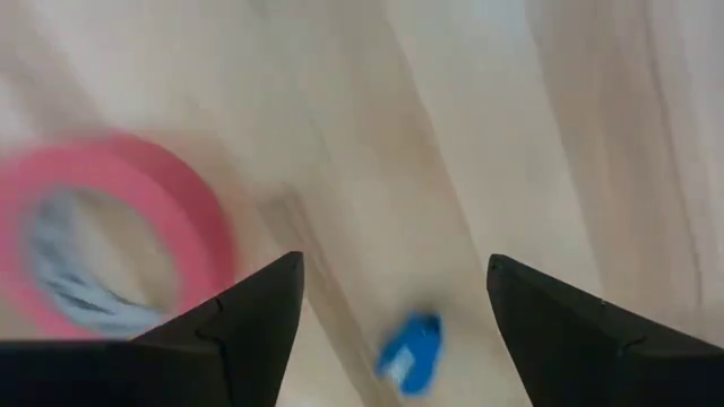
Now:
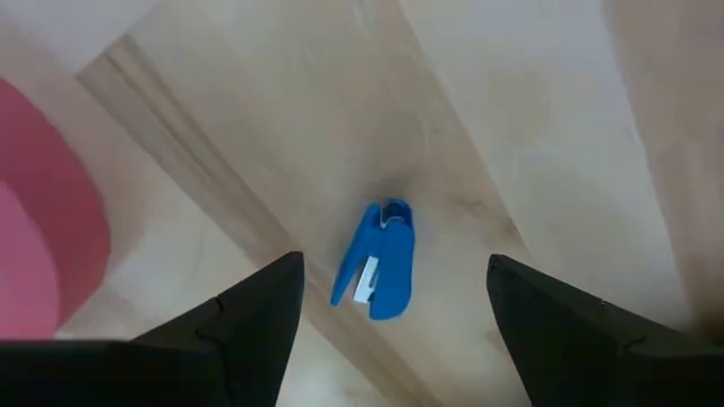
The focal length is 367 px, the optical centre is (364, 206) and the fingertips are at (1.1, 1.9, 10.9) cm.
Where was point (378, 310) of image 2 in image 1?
[408, 386]
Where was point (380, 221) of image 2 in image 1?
[421, 329]
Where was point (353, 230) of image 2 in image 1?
[397, 329]
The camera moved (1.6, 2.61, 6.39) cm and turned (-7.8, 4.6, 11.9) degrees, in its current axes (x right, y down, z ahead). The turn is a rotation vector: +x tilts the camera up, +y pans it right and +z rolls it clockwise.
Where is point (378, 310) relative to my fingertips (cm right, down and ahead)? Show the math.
Same point in image 1: (408, 386)
Lens distortion: small
Without the rotation = (408, 386) rotated by (7.8, -4.6, -11.9) degrees = (406, 318)
Shift in x = 406 - 378 = 28 px
Pixels from centre = 406 - 364 = 42 px
Depth = (focal length × move right - pixels from centre × move ahead) / shift = (367 × 1.6 - 42 × 6.39) / 28 = (587.2 - 268.38) / 28 = 318.82 / 28 = 11.4 cm
Right of the camera = (x - centre x) × depth / focal length = (378 - 364) × 11.4 / 367 = 0.4 cm
Down from the camera = (y - centre y) × depth / focal length = (310 - 206) × 11.4 / 367 = 3.2 cm
From the fingertips = (right, down, depth) - fingertips = (0.4, 3.2, 11.4) - (1.1, 1.9, 10.9) = (-0.7, 1.3, 0.5) cm
Is that point where the fingertips would close? maybe
